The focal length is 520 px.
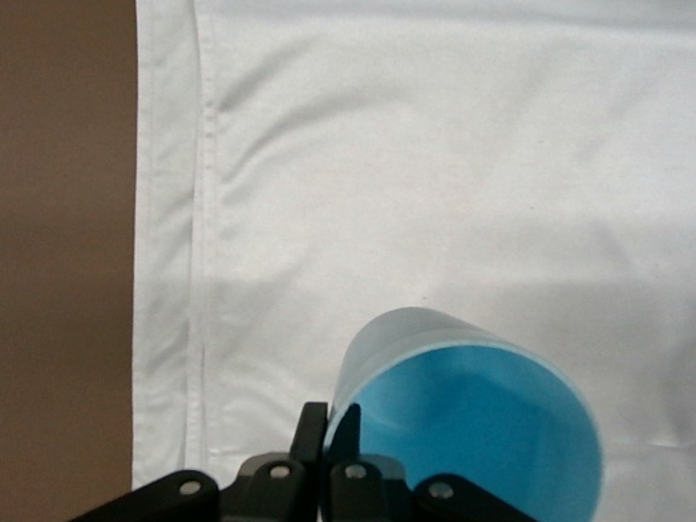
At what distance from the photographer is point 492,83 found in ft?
1.183

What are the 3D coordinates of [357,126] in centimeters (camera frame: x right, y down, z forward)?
(0.7, -9.6, 36.6)

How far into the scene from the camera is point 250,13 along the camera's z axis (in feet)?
1.169

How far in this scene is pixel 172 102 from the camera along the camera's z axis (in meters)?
0.367

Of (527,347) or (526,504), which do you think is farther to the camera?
(527,347)

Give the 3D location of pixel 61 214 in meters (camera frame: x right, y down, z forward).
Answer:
(-0.209, -0.034, 0.379)

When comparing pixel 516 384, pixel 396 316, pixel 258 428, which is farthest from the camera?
pixel 258 428

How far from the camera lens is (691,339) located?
0.381m

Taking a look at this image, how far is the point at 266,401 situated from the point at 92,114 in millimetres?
244

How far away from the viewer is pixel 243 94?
0.364m

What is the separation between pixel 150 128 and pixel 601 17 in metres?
0.329

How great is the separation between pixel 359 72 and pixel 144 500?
316 millimetres

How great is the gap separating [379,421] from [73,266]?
0.905ft

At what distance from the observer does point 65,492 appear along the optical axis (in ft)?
1.324

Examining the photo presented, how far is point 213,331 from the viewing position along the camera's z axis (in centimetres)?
38.4

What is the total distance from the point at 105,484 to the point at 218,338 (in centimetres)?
14.8

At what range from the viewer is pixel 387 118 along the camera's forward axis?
1.197 ft

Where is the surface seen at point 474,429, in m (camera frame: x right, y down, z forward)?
(0.051, 0.068, 0.207)

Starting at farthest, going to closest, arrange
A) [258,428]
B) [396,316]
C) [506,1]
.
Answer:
[258,428] > [506,1] > [396,316]

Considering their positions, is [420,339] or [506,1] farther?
[506,1]

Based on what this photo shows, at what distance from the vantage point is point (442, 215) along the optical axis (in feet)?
1.223

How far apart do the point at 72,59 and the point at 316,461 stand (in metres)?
0.358

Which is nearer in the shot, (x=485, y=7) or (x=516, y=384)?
(x=516, y=384)
